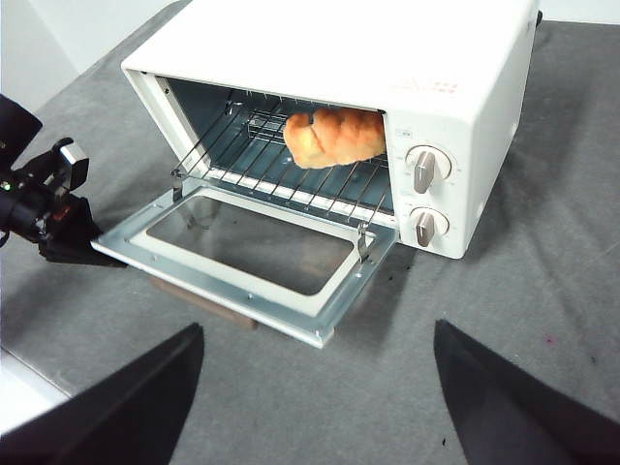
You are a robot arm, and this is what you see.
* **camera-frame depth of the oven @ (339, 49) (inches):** 15.0
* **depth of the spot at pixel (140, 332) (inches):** 19.3
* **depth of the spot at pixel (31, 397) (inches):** 18.6
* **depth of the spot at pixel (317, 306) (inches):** 15.0
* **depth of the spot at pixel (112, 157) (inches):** 27.7
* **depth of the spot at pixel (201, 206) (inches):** 22.6
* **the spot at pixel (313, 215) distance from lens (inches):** 19.8
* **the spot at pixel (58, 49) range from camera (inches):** 56.0
